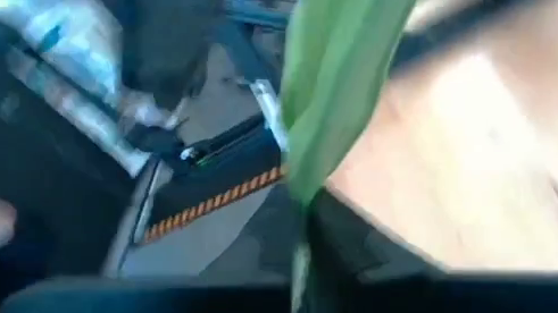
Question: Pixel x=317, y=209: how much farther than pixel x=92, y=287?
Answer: 51 millimetres

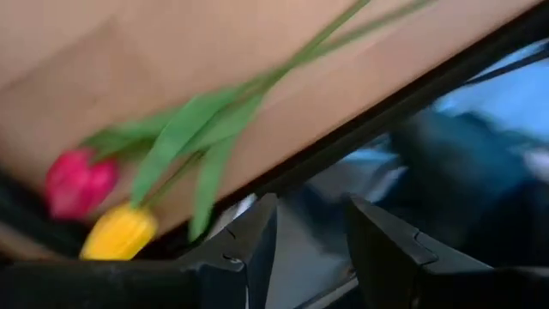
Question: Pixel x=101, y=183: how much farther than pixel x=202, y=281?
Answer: 166 millimetres

